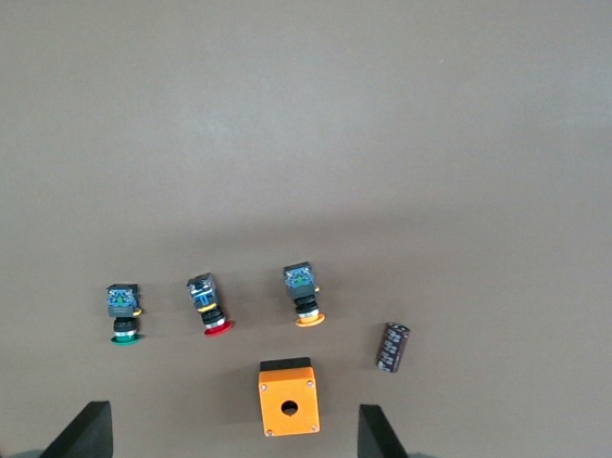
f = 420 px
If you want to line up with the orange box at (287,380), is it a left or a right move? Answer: Right.
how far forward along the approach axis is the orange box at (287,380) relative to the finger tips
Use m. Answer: Around 0.355 m.
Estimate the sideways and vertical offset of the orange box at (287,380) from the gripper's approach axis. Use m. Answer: Right 0.040 m / down 0.132 m.
